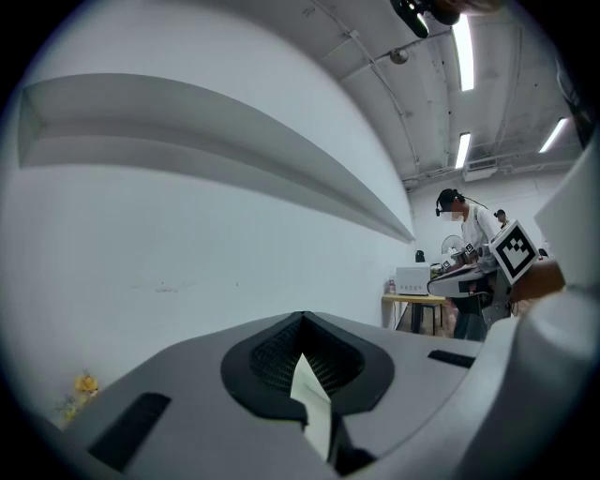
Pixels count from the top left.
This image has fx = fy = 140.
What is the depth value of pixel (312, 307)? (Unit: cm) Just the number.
54.5

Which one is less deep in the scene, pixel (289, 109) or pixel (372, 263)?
pixel (289, 109)

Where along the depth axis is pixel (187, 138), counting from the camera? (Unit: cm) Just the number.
29.3

